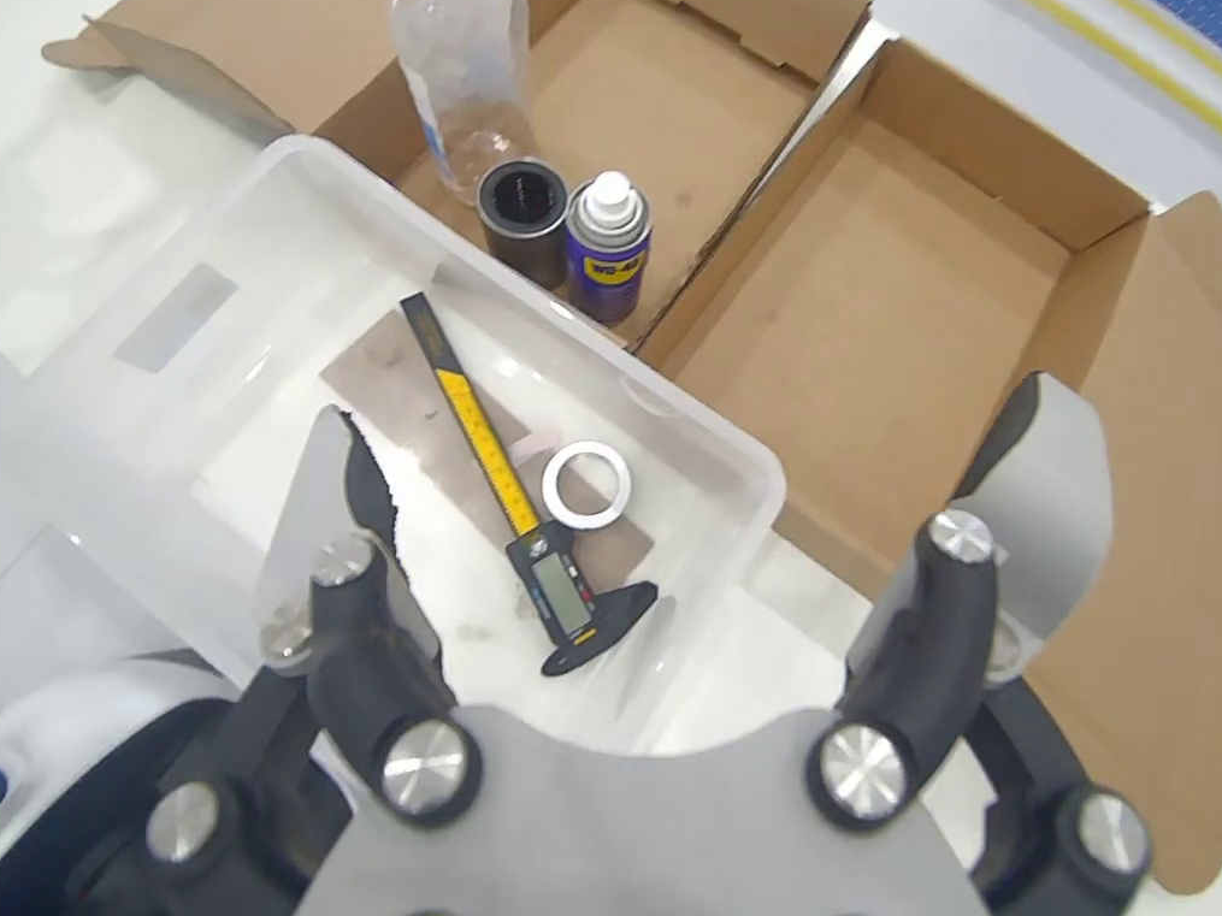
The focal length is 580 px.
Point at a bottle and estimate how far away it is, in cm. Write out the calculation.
Position in the image: (455, 6)
Opposite edges: (394, 43), (527, 36)
Apparent size = sqrt((527 - 394)^2 + (43 - 36)^2) = 133 px
Real size ≈ 6.3 cm
Distance from the camera = focal length * real size / apparent size = 580 * 6.3 / 133 = 27.5 cm
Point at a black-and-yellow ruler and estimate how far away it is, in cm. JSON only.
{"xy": [584, 624], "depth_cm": 29.9}
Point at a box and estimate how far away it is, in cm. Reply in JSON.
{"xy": [931, 248], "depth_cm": 41.6}
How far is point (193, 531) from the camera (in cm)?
30.4
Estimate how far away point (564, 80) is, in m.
0.423
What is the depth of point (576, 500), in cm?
32.9
